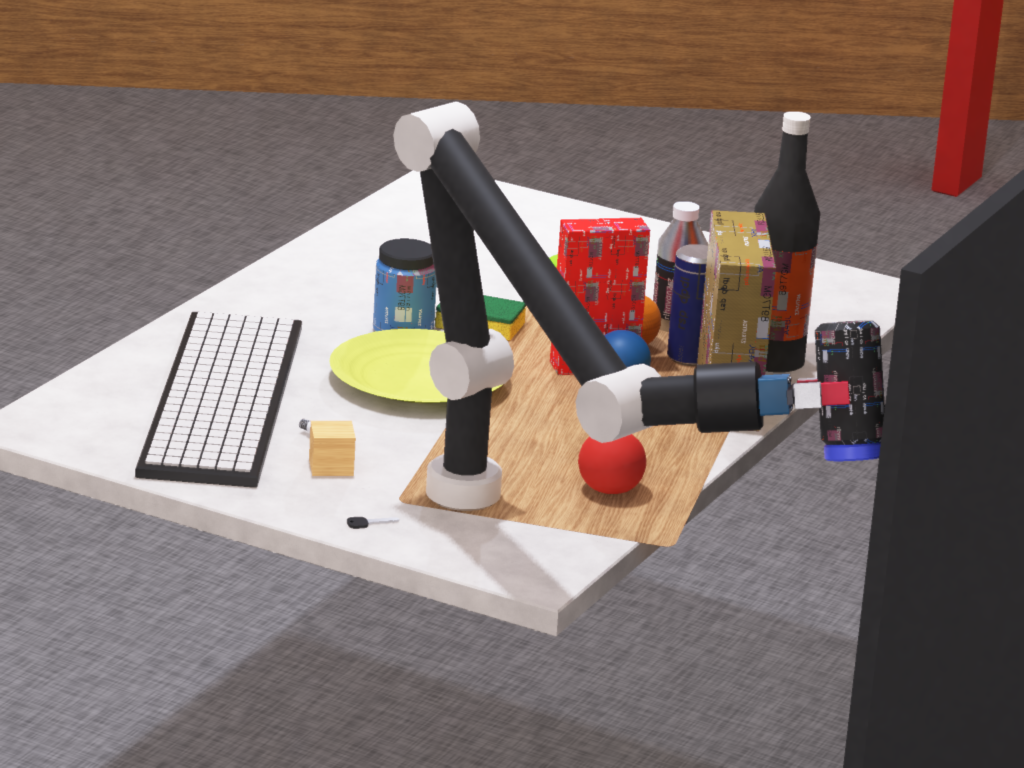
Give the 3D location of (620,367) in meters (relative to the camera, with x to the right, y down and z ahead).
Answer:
(0.103, -0.016, 3.368)

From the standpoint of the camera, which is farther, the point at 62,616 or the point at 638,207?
the point at 638,207

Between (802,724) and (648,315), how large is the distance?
2.874 ft

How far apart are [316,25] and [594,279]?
299.7 cm

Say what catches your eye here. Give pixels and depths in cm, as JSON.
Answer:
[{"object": "bottle", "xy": [791, 246], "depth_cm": 406.3}, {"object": "keyboard", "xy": [220, 400], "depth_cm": 391.4}]

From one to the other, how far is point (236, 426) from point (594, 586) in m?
0.479

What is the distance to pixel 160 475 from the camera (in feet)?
12.315

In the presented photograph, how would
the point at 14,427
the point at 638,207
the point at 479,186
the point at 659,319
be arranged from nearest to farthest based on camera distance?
the point at 479,186, the point at 14,427, the point at 659,319, the point at 638,207

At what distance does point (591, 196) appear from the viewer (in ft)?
21.571

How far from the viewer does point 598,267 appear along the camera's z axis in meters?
4.033

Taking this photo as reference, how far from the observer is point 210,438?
12.535 ft

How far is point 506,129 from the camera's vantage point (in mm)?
6881

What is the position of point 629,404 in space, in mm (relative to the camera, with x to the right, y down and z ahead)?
(110, 19, 3326)

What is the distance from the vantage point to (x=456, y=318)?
367.5 centimetres

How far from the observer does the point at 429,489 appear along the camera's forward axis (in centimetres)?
374.7

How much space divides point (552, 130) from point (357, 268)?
8.505 ft

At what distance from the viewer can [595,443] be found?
148.39 inches
